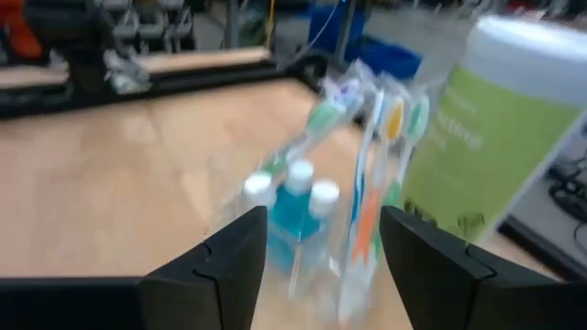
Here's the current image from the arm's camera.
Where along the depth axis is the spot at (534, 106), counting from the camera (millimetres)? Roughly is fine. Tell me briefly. Somewhere near 206 millimeters.
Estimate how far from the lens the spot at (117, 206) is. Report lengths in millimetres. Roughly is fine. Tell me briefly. 313 millimeters or so.
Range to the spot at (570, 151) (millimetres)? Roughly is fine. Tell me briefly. Roughly 2231 millimeters from the viewpoint.
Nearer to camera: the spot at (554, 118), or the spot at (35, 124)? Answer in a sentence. The spot at (554, 118) is closer to the camera.
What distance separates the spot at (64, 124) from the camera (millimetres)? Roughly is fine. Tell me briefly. Close to 412 millimeters.
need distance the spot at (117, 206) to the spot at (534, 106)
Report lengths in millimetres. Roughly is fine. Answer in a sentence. It comes to 381 millimeters.
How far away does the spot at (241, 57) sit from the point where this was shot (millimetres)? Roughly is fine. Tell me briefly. 654 millimeters from the camera.
